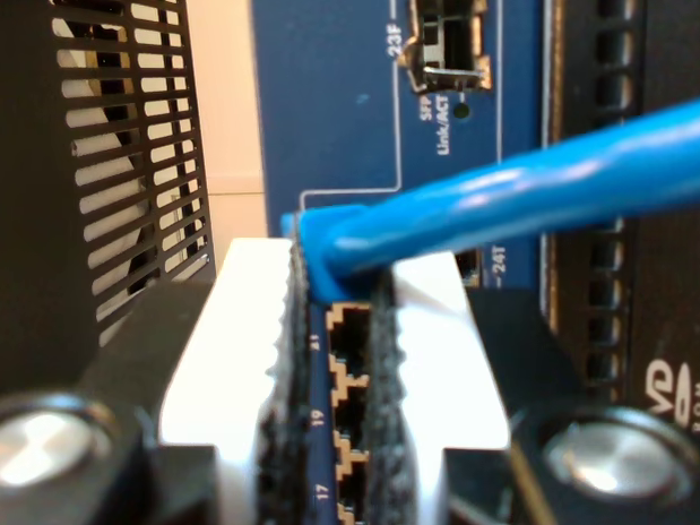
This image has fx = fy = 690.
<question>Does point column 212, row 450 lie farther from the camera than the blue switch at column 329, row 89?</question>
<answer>no</answer>
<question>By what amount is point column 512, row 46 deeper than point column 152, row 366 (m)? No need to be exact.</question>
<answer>0.03 meters</answer>
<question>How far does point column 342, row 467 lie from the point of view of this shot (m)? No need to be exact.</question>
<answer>0.13 meters</answer>
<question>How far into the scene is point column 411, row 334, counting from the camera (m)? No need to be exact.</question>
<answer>0.08 meters</answer>
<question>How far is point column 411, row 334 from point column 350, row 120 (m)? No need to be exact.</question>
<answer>0.05 meters</answer>
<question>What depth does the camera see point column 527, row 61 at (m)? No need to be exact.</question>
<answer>0.11 meters</answer>
